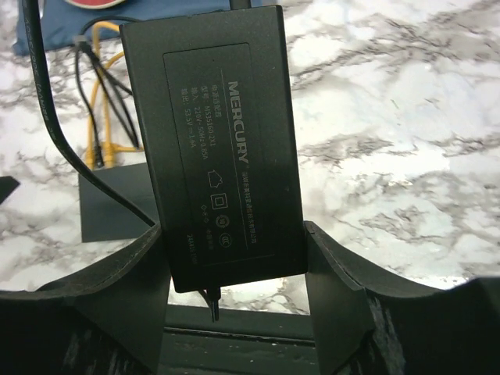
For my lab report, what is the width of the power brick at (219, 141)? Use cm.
5.7 cm
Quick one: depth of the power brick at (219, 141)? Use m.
0.116 m
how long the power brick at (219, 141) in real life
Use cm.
10.4 cm
